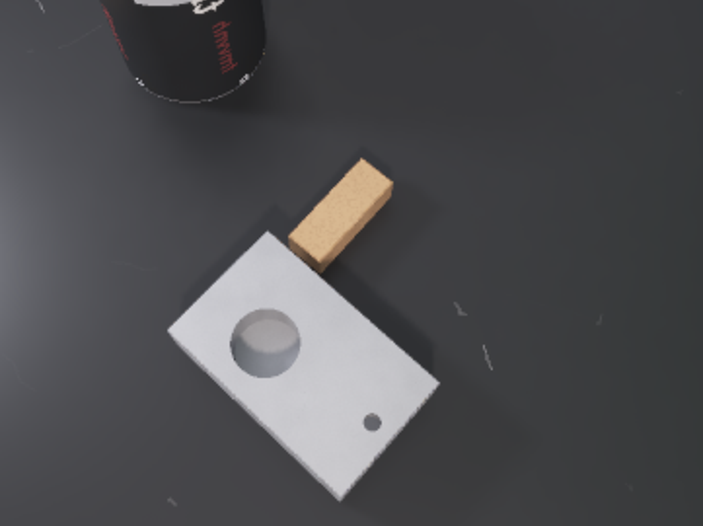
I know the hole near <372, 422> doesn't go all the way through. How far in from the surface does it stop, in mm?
10 mm

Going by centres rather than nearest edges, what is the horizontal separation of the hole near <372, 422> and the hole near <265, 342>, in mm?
55 mm

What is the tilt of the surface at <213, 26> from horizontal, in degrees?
90 degrees

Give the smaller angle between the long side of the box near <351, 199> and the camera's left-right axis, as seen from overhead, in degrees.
50 degrees

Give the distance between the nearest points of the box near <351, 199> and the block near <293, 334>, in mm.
7 mm

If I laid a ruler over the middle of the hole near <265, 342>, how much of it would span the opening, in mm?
29 mm

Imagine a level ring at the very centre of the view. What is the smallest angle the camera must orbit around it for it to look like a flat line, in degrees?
72 degrees

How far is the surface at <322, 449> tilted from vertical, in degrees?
90 degrees

